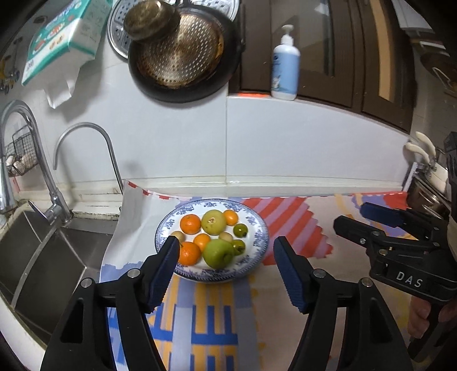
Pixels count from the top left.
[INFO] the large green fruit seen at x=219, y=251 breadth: 47 millimetres
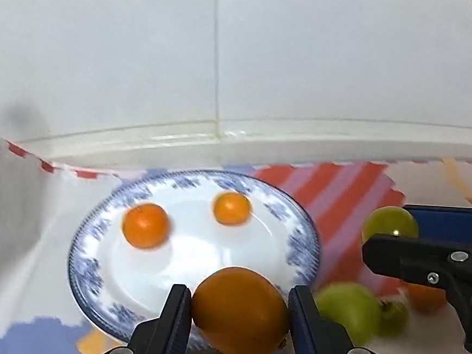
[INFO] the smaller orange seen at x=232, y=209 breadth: 35 millimetres
